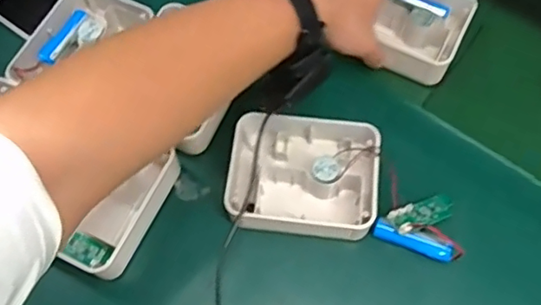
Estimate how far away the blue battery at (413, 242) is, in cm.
48.8
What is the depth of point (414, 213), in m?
0.490
